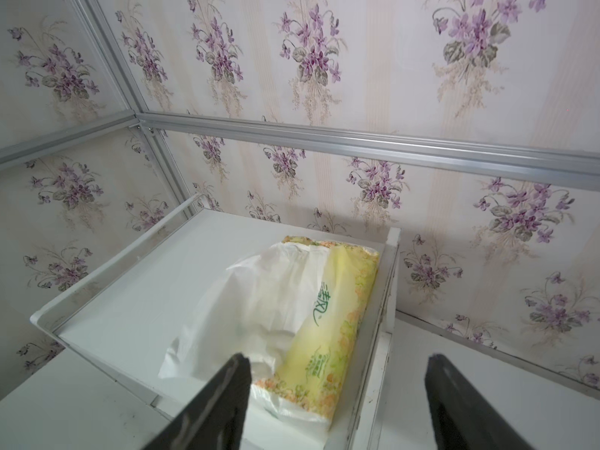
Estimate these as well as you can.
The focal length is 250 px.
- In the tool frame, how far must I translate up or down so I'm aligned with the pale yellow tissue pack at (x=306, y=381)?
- 2.2 inches down
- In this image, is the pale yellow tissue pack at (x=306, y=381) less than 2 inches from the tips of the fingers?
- no
